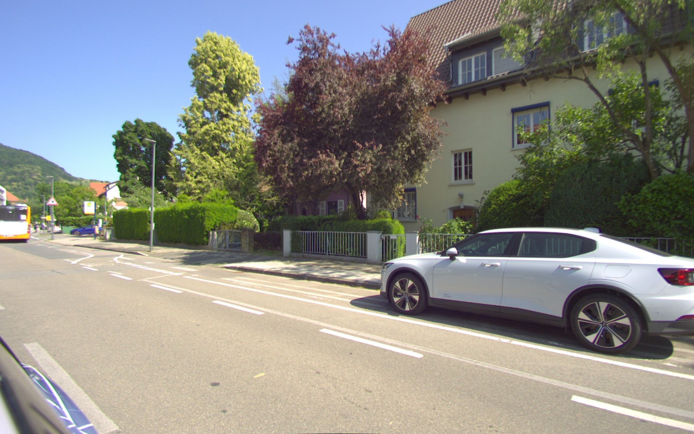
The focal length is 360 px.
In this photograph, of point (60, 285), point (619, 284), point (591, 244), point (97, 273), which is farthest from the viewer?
point (97, 273)

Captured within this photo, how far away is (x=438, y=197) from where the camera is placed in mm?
17389

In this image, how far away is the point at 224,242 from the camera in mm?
20480

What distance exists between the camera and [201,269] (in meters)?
13.3

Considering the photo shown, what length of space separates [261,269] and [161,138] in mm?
34414

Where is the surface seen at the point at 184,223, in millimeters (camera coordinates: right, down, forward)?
(-9179, 439, 21065)

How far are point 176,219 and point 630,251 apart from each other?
22.0m

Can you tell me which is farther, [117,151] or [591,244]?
[117,151]

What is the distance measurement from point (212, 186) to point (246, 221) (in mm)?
11184

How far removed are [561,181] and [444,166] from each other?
7721 millimetres

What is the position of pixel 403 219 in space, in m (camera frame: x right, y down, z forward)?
(3.23, 0.20, 18.83)

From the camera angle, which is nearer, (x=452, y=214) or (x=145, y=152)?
(x=452, y=214)

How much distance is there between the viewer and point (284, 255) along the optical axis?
56.9 feet

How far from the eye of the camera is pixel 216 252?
1916 cm

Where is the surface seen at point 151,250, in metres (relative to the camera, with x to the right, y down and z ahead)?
(-11.21, 2.00, 21.22)

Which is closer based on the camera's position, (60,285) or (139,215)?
(60,285)

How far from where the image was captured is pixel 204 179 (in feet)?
104

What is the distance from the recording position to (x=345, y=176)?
42.2ft

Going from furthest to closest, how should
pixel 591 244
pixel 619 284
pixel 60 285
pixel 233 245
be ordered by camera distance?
pixel 233 245 → pixel 60 285 → pixel 591 244 → pixel 619 284

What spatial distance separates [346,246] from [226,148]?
24.4 m

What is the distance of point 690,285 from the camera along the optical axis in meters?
3.88

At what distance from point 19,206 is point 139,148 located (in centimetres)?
1197

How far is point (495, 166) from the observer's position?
1565cm
